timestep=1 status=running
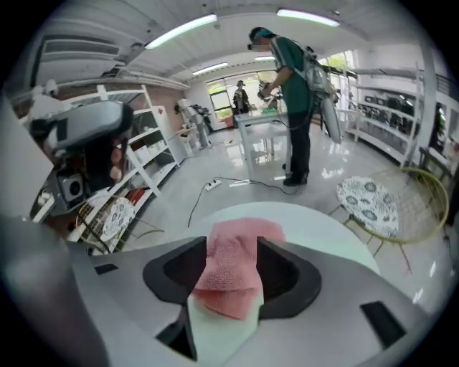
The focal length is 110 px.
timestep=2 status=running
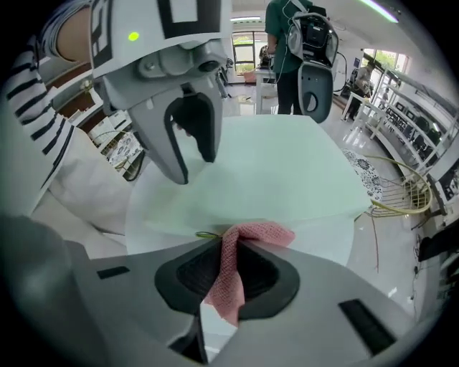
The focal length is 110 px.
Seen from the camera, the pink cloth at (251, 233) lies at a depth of 0.10 m.
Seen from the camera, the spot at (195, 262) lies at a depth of 0.06 m.
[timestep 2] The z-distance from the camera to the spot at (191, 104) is 0.10 m.
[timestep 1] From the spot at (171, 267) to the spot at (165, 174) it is 2.27 m.
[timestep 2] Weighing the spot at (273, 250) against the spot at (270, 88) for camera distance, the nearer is the spot at (273, 250).
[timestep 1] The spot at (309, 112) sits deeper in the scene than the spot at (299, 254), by 0.68 m.
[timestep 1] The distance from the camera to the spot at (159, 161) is 2.34 m.
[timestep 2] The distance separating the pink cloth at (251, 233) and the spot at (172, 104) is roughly 0.14 m.
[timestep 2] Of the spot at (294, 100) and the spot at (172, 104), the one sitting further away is the spot at (294, 100).
